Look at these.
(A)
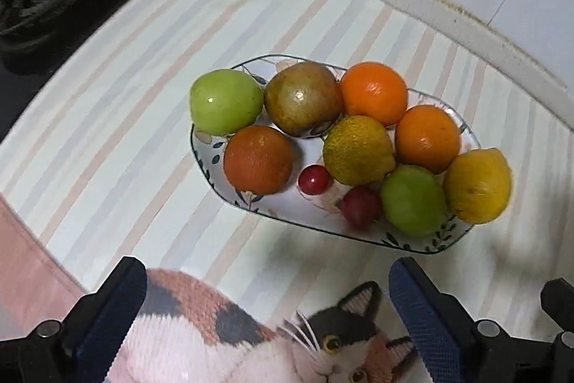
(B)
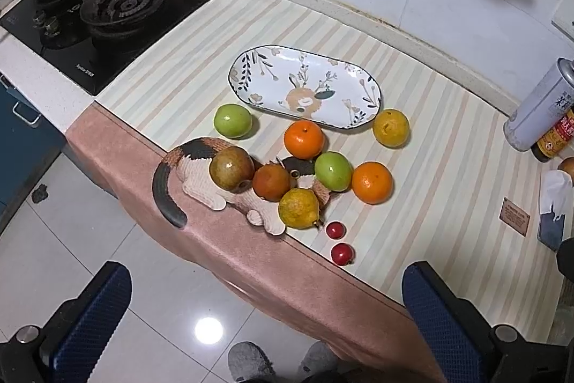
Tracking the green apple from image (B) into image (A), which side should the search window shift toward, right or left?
left
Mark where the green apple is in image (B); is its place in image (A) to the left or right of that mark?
left
